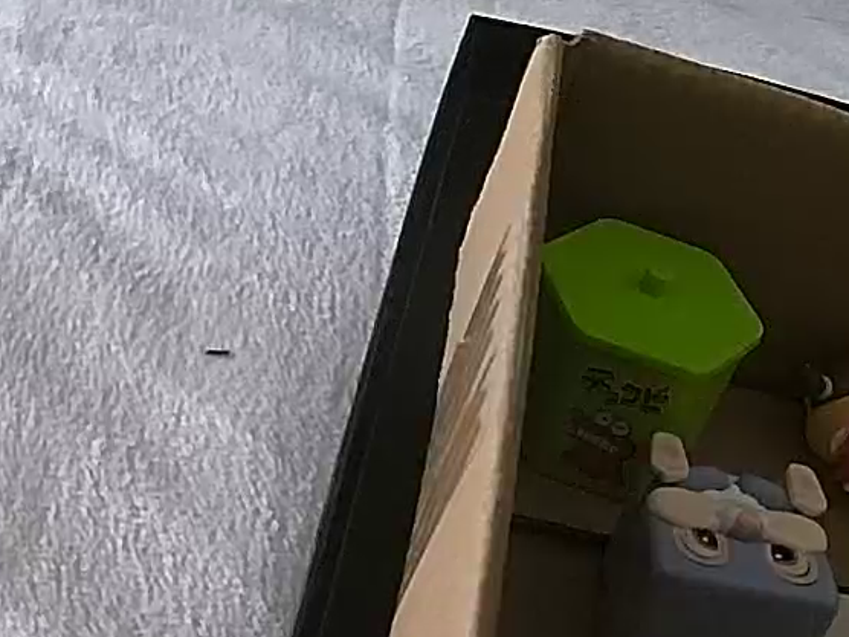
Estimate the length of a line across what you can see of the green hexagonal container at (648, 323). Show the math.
Real span ~ 5.8 cm
Edge pixels: (587, 486), (670, 238)
Span in pixels = sqrt((670 - 587)**2 + (486 - 238)**2) = 262 px
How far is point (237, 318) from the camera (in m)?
0.307
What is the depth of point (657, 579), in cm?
20.2
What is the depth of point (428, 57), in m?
0.421
